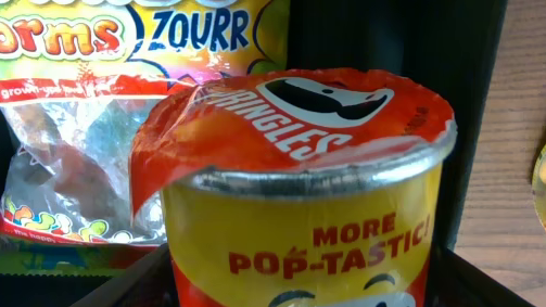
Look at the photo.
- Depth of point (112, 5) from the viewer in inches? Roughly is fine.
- Approximately 5 in.
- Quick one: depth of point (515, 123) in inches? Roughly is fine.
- Approximately 6 in.
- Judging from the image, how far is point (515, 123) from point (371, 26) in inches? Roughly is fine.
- Approximately 3 in.
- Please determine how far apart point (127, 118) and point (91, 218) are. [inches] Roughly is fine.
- Approximately 2 in.
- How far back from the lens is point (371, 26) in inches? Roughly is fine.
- Approximately 6 in.
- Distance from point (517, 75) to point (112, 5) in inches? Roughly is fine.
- Approximately 7 in.
